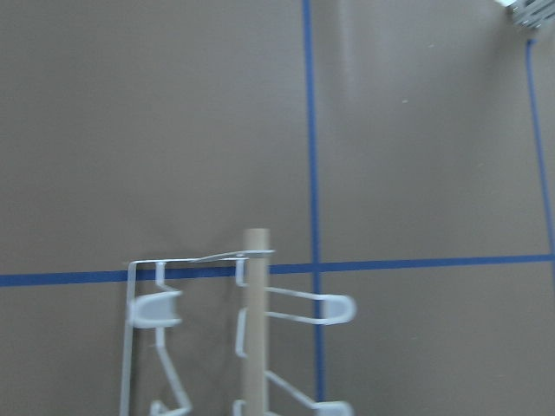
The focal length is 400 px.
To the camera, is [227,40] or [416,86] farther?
[416,86]

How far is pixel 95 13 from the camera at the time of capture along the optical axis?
16.11 inches

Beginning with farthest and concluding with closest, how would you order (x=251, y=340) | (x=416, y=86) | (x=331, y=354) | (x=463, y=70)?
(x=463, y=70)
(x=416, y=86)
(x=331, y=354)
(x=251, y=340)

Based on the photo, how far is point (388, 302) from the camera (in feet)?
1.593

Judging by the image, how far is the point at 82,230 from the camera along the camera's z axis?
37.5cm

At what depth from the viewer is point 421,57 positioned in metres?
0.561

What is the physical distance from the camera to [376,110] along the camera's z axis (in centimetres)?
52.0

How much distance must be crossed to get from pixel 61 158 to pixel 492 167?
21.85 inches

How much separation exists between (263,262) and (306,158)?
24.8 cm

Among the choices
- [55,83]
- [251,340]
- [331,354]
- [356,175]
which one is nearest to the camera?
[251,340]

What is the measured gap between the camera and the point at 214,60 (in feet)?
1.473

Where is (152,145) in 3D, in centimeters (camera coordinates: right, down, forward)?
(-12.8, -6.6, 41.0)

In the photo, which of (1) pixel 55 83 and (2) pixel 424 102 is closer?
(1) pixel 55 83

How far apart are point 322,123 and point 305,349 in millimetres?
263

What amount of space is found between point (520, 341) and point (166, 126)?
0.544 m

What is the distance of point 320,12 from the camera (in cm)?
51.0

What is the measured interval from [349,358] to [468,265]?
21.5 cm

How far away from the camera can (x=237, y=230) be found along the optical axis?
0.430m

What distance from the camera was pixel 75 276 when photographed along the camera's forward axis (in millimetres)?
367

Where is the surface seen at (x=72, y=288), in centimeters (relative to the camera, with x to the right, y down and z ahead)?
(-18.6, 7.1, 36.4)

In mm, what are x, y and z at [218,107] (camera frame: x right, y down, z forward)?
(-65, -112, 442)

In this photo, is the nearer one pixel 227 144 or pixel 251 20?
pixel 227 144

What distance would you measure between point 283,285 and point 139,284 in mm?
149
